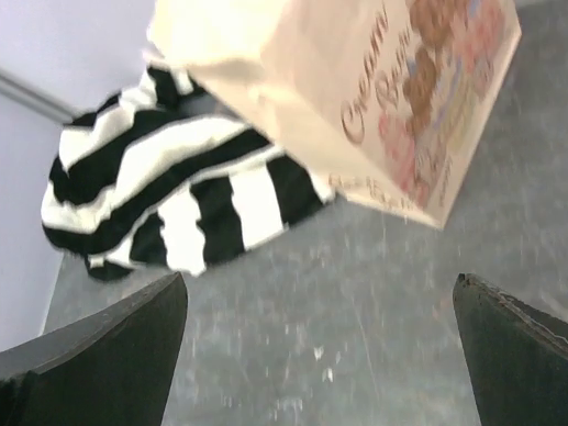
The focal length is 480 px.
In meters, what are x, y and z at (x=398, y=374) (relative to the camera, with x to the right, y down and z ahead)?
(0.101, 0.143, 0.407)

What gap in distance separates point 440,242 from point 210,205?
11.70 inches

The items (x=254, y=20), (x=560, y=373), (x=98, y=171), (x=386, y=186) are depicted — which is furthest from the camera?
(x=98, y=171)

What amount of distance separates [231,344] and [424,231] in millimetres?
247

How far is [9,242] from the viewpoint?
80.6cm

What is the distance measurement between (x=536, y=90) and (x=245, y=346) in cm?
38.7

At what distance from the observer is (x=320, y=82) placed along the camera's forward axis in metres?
0.27

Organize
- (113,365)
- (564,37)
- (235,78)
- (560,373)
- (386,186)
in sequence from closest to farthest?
1. (560,373)
2. (113,365)
3. (235,78)
4. (386,186)
5. (564,37)

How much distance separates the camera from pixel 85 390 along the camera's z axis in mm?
90

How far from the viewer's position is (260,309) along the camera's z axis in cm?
52.1

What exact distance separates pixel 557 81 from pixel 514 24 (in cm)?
7.1

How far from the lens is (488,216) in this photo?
0.41 meters

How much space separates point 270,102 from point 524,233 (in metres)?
0.24

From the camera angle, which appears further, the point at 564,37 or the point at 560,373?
the point at 564,37

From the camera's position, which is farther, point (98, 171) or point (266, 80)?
point (98, 171)

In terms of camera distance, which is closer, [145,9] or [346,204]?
[346,204]

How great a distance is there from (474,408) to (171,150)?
46.9 centimetres

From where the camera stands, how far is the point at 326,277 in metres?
0.48

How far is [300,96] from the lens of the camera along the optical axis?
26.4 centimetres

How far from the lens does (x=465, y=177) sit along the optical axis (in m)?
0.43

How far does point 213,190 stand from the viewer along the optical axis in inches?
24.07

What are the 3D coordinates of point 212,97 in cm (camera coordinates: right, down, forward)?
(-10.1, -16.7, 70.3)

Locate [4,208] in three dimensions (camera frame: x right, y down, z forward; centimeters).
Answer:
(-44.8, -0.7, 80.5)
